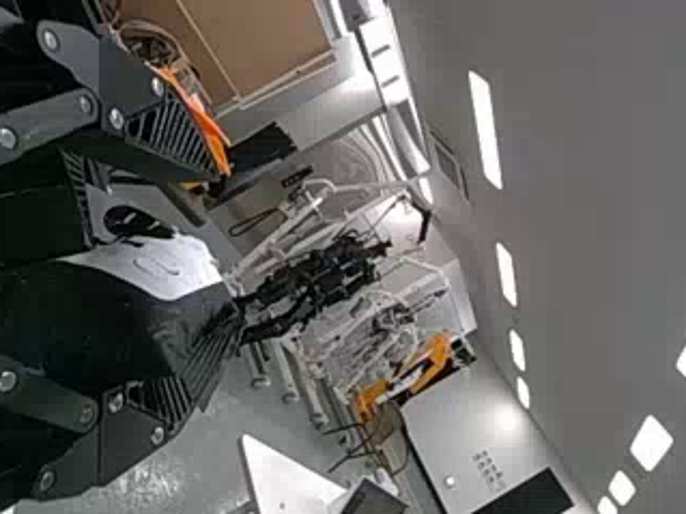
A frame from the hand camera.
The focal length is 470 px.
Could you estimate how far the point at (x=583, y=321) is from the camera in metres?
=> 4.50
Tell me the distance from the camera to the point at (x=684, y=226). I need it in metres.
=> 2.46
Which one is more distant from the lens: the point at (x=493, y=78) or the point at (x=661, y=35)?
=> point at (x=493, y=78)
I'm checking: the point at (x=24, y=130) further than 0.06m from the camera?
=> Yes
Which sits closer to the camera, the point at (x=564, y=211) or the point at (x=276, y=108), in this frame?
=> point at (x=564, y=211)
